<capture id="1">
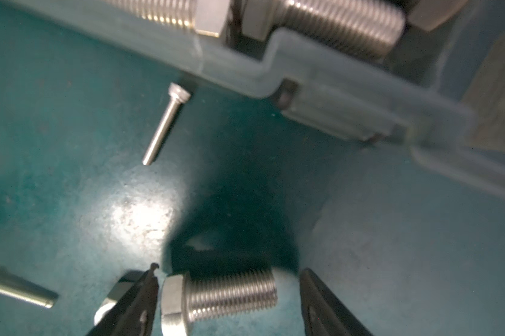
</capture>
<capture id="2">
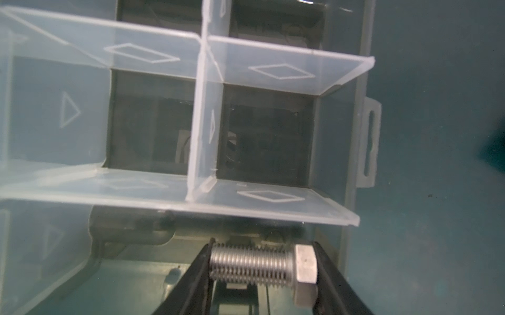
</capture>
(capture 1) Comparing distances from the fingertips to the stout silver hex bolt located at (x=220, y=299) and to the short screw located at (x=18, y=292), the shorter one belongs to the stout silver hex bolt.
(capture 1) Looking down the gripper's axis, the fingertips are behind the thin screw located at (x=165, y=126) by 0.9 in.
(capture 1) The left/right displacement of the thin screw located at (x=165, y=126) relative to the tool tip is 1.0 in to the left.
